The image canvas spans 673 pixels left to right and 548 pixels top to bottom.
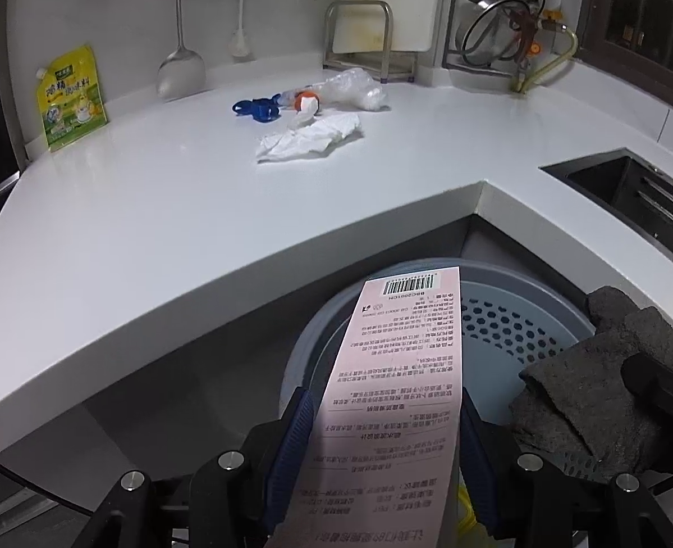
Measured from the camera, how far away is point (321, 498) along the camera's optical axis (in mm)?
93

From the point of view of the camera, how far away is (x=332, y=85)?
376 millimetres

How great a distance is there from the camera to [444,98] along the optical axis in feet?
1.682

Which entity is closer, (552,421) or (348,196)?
(552,421)

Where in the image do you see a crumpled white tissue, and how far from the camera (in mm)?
(308, 141), 292 mm

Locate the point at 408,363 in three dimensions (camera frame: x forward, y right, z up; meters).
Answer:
(0.132, 0.029, -0.036)

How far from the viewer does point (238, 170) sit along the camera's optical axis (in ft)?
0.915

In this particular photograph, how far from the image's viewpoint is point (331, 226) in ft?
0.702

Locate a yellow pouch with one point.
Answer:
(68,98)

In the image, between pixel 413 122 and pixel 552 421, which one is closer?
pixel 552 421

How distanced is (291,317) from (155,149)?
270 mm

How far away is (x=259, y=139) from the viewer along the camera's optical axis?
0.335m

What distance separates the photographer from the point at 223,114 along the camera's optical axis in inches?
16.80

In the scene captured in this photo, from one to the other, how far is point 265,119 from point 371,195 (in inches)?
8.51

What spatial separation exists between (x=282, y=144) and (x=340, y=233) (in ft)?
0.439

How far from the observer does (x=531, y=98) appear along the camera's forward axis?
0.654 m

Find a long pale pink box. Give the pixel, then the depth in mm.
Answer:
[381,439], 109 mm

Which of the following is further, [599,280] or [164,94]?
[164,94]

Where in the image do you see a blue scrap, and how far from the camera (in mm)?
(254, 108), 379 mm

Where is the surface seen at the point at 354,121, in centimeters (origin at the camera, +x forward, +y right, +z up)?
(31.5, 1.4, 15.0)

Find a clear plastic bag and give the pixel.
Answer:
[353,93]

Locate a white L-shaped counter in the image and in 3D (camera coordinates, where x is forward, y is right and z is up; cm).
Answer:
(167, 225), at (22.3, -12.1, 3.7)

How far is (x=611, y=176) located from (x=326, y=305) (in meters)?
0.538
